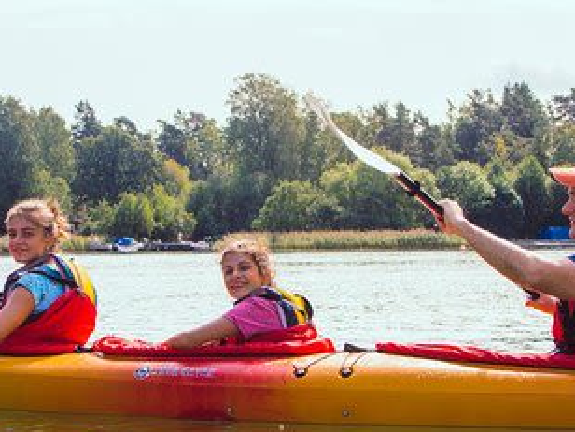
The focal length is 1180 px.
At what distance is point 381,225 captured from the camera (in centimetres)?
7737

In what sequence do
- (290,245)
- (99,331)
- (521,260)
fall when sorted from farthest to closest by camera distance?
(290,245)
(99,331)
(521,260)

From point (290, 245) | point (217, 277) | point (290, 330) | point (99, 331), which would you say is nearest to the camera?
point (290, 330)

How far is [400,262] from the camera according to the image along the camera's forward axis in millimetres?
46898

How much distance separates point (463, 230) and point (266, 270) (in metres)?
1.83

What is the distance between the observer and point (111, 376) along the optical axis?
7880 millimetres

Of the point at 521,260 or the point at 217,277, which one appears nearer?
the point at 521,260

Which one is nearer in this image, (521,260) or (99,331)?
(521,260)

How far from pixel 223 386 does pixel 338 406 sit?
0.80m

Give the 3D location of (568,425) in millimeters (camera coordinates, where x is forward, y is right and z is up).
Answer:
(6746, 1617, -1203)

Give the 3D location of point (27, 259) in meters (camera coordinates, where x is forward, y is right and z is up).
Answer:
(8.25, -1.81, -0.30)

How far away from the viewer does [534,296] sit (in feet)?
23.4

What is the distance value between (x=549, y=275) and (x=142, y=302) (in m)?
19.5

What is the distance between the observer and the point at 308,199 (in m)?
79.4

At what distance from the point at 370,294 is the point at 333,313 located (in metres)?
5.64

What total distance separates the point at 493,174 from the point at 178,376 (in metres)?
73.6

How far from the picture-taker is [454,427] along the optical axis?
704 centimetres

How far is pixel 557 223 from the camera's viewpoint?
77289mm

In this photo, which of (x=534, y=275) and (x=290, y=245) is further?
(x=290, y=245)

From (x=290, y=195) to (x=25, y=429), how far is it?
237ft

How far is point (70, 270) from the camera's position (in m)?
8.29

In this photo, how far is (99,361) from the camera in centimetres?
805

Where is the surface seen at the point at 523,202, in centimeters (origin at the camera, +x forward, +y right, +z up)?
(7699, 1538, 84)
